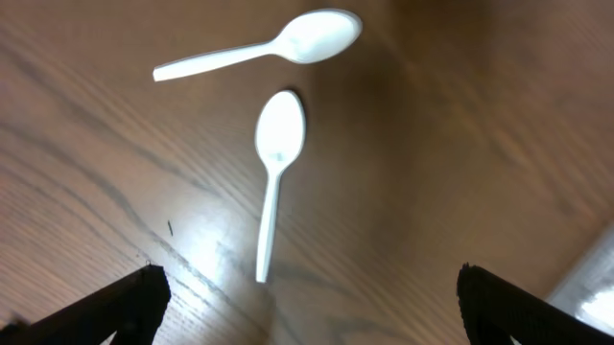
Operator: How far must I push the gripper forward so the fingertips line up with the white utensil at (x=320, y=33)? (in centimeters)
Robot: 20.0 centimeters.
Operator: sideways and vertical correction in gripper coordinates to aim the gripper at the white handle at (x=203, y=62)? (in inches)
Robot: Left by 3.4 inches, up by 1.6 inches.
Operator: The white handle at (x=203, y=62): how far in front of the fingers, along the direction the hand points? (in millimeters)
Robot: 198 millimeters.
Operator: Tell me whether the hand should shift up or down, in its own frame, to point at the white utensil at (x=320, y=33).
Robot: Up.
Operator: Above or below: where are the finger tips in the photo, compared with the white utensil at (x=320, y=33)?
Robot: Below.
